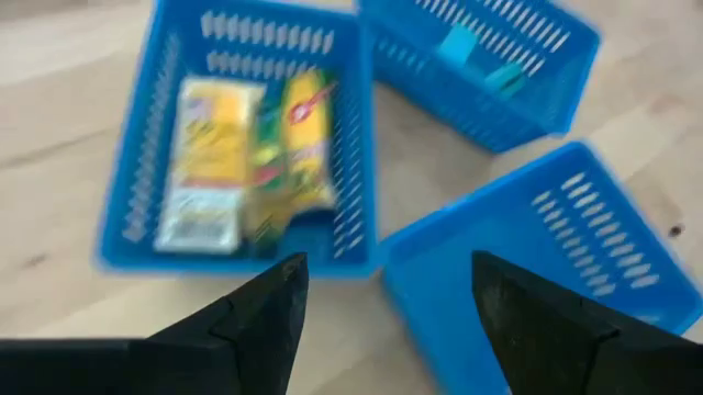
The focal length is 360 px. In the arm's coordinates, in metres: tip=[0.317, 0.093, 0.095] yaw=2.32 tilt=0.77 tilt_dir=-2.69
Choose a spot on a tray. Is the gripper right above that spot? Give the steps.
Tray: at (144, 165)
Going straight down, the gripper lands at: (321, 302)
Gap right in the picture ≈ -0.095 m
Gap up in the picture ≈ 0.055 m
Picture right, in the arm's axes = (cos(yaw), sin(yaw)) = (cos(2.32), sin(2.32)) = (-0.681, 0.732)
Picture up, in the arm's axes = (-sin(yaw), cos(yaw)) = (-0.732, -0.681)
Move = gap right * picture right + gap up * picture up = -0.095 * (-0.681, 0.732) + 0.055 * (-0.732, -0.681) = (0.024, -0.107) m
Goal = tip + move = (0.317, 0.093) + (0.024, -0.107) = (0.341, -0.014) m
Distance to move = sqrt(0.024^2 + (-0.107)^2) = 0.110 m
Lined up (within 0.02 m)? 0.110 >= 0.02, so no
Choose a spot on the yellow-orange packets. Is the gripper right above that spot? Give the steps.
Yellow-orange packets: at (242, 154)
Going straight down, the gripper lands at: (321, 302)
Gap right in the picture ≈ -0.052 m
Gap up in the picture ≈ 0.072 m
Picture right, in the arm's axes = (cos(yaw), sin(yaw)) = (cos(2.32), sin(2.32)) = (-0.681, 0.732)
Picture up, in the arm's axes = (-sin(yaw), cos(yaw)) = (-0.732, -0.681)
Move = gap right * picture right + gap up * picture up = -0.052 * (-0.681, 0.732) + 0.072 * (-0.732, -0.681) = (-0.017, -0.087) m
Goal = tip + move = (0.317, 0.093) + (-0.017, -0.087) = (0.300, 0.006) m
Distance to move = sqrt((-0.017)^2 + (-0.087)^2) = 0.089 m
Lined up (within 0.02 m)? 0.089 >= 0.02, so no
